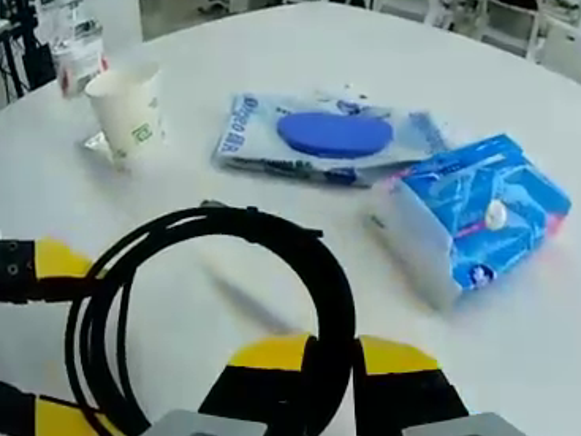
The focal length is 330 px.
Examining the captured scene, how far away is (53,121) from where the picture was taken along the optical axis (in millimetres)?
384

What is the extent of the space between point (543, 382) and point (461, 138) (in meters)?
0.279

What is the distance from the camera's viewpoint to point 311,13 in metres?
0.789

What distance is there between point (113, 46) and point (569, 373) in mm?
2239

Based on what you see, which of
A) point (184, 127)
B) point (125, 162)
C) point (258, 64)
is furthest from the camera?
point (258, 64)

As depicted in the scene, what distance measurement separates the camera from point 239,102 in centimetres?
34.1

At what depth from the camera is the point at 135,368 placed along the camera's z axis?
17.1 centimetres

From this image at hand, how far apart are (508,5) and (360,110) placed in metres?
2.475

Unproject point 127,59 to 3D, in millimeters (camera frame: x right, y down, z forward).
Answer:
(-327, -296, 543)

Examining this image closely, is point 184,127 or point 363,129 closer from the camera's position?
point 363,129

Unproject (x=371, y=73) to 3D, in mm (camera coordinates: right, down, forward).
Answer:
(121, -219, 465)

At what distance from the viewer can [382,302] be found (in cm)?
20.4

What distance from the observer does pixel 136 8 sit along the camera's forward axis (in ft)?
5.212

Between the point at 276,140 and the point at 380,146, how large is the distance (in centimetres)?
9.9

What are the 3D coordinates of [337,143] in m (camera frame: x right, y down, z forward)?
(0.043, -0.067, 0.295)

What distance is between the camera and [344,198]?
0.271 m

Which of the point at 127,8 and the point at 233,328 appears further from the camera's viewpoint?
the point at 127,8

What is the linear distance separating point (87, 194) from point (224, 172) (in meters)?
0.138

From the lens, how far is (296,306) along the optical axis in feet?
0.669

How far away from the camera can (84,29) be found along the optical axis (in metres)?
0.243

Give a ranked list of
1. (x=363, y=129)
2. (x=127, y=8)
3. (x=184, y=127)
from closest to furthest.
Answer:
(x=363, y=129)
(x=184, y=127)
(x=127, y=8)

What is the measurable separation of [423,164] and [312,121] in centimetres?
15.3

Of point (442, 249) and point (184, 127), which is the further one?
point (184, 127)
